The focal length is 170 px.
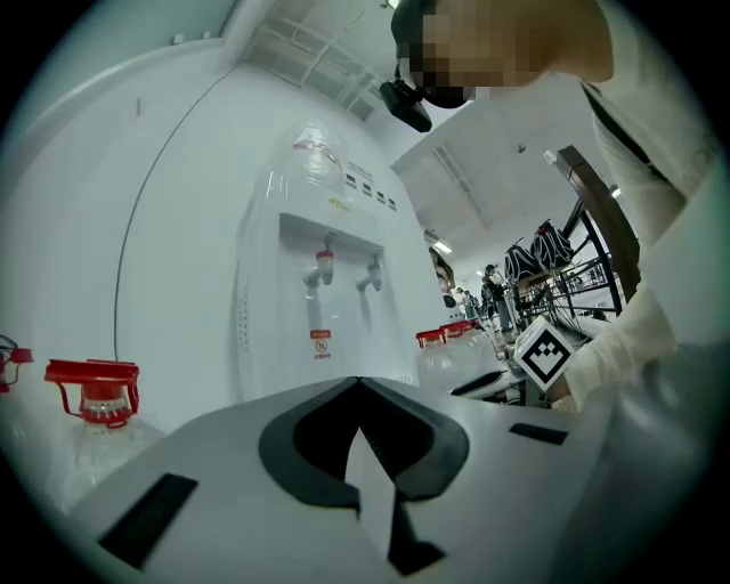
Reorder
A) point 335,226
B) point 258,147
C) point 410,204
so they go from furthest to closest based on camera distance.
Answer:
point 410,204
point 258,147
point 335,226

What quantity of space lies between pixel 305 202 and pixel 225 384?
43.6 cm

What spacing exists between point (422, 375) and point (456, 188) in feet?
15.72

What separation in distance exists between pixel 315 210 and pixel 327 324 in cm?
20.1

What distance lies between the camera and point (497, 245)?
527.7cm

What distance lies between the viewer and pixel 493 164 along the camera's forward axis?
3.00m

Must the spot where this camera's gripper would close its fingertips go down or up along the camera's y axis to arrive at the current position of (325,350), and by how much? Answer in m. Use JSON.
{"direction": "down", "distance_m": 0.037}

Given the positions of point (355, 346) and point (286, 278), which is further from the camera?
point (355, 346)

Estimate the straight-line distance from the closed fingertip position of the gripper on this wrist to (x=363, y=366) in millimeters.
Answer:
191

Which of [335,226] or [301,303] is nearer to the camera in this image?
[301,303]

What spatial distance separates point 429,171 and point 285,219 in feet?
13.51

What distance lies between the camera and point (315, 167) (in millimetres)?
396

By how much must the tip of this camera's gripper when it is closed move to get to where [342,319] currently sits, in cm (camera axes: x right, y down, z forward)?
(-4.4, -0.3, 18.1)

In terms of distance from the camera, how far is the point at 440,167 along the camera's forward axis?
306.4cm

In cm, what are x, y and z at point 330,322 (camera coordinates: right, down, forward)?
(-5.4, 5.1, 27.2)

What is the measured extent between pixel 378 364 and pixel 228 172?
79.0 cm

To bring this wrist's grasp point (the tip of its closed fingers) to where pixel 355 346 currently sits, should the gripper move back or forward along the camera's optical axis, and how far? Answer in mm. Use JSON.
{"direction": "forward", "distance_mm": 178}

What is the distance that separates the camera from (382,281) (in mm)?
385

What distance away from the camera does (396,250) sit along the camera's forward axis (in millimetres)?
1056

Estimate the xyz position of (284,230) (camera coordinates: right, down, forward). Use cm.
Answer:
(-12.7, -9.7, 25.5)

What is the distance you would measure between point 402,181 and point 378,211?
99.8 centimetres

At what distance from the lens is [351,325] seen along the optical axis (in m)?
0.30

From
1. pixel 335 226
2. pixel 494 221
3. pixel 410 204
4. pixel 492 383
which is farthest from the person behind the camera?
pixel 494 221

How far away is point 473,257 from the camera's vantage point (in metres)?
6.05

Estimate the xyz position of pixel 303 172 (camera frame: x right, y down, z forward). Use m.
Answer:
(-0.154, -0.306, 0.380)

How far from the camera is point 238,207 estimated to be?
46.2 cm

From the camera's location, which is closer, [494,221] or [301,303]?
[301,303]
